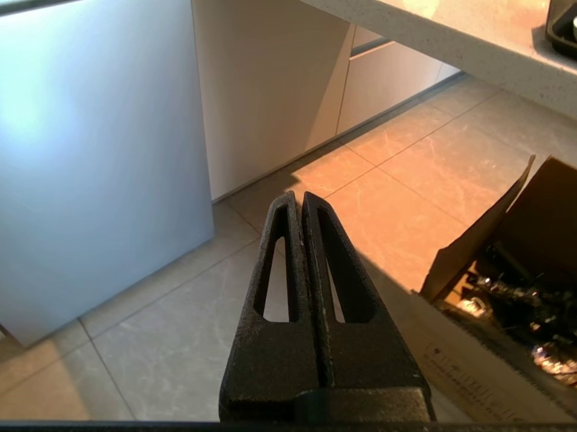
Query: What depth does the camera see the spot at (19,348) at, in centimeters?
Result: It's roughly 99.5 centimeters from the lens.
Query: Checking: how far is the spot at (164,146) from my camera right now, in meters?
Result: The spot at (164,146) sits about 0.911 meters away.
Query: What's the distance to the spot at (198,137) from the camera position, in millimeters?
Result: Roughly 970 millimeters.
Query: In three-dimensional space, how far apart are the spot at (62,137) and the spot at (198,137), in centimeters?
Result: Approximately 32.6 centimeters.
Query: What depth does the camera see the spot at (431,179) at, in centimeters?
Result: Its depth is about 155.5 centimeters.
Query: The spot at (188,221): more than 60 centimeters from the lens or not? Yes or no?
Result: Yes
